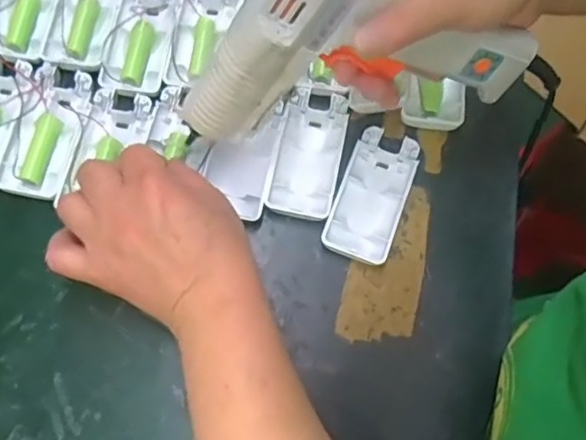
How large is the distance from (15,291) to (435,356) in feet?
0.913

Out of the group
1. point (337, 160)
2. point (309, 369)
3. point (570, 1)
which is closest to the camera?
point (570, 1)

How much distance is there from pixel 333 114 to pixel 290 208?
8.2cm

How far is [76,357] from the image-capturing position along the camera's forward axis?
369 mm

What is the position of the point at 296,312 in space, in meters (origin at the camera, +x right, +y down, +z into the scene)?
(0.002, 0.062, 0.387)

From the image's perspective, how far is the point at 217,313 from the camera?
313 millimetres

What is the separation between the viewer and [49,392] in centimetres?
36.0

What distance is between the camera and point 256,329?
1.031ft

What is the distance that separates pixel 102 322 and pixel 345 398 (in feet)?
0.544

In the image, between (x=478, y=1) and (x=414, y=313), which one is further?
(x=414, y=313)

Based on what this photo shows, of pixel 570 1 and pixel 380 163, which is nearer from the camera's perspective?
pixel 570 1

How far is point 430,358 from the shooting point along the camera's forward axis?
37.9cm

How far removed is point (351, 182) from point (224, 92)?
11.4 cm

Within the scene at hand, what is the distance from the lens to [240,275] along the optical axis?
1.068 feet

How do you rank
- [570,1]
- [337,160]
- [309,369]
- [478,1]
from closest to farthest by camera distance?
[478,1] < [570,1] < [309,369] < [337,160]

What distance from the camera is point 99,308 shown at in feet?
1.262

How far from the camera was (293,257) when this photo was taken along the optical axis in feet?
1.320

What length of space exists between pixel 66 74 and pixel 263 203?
0.180m

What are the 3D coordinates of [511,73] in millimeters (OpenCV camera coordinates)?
(131, -88, 350)

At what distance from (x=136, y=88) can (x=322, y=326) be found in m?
0.216

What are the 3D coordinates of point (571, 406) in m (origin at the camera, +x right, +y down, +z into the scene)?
(0.120, 0.081, 0.251)

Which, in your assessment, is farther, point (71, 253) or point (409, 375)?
point (409, 375)

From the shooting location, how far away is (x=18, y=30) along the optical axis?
43.2cm
